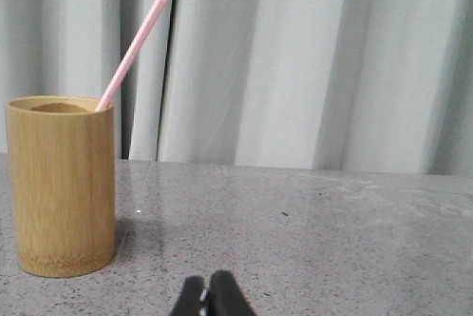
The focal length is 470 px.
Distance of the pale pink chopstick seen at column 159, row 4 from the lens? No need to be exact. approximately 357 millimetres
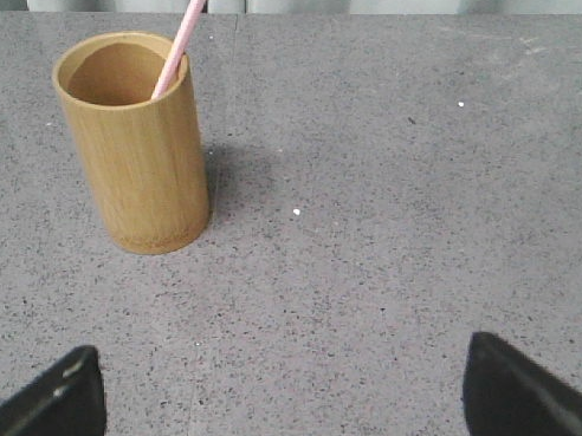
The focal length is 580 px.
Distance of the pale pink chopstick seen at column 187, row 19 from the lens? No need to be exact. approximately 337 millimetres
